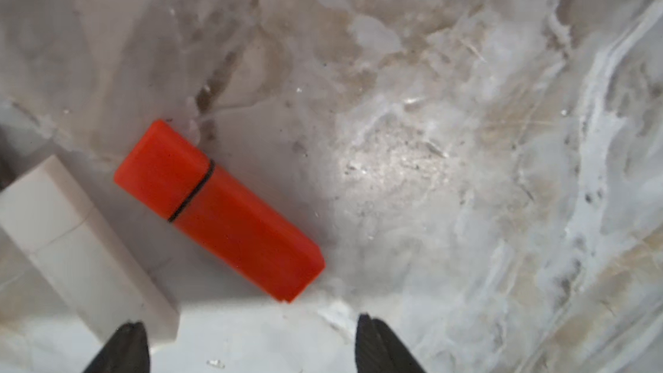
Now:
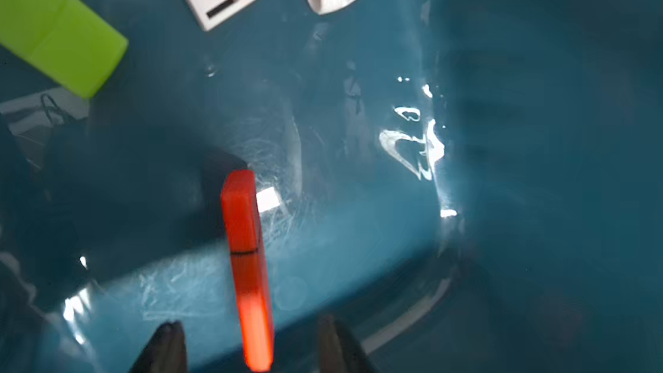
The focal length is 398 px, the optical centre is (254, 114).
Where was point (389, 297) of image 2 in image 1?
out of view
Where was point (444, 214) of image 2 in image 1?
out of view
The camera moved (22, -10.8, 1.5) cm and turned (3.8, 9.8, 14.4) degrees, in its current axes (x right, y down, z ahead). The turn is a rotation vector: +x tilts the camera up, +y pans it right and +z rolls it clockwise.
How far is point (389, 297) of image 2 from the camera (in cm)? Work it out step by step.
Match in image 1: out of view, so can't triangulate
Depth by eye ≈ 14.6 cm
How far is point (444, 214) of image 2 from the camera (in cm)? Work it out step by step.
Match in image 1: out of view, so can't triangulate
Depth by eye ≈ 14.5 cm
